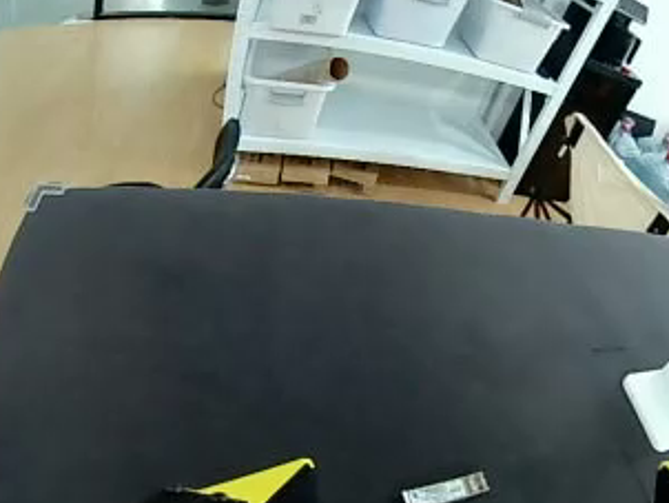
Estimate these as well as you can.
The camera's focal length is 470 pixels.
* **the surface at (x=317, y=127)/the surface at (x=317, y=371) farther from lens:** The surface at (x=317, y=127)
* **the surface at (x=446, y=7)/the surface at (x=342, y=386) farther from lens:** The surface at (x=446, y=7)
* **the surface at (x=625, y=220)/the surface at (x=612, y=98) farther from lens:** The surface at (x=612, y=98)
* **direct distance the surface at (x=342, y=386)–the surface at (x=612, y=98):** 184.8 cm
* **lens-to-surface at (x=570, y=136) distance:** 116.4 cm
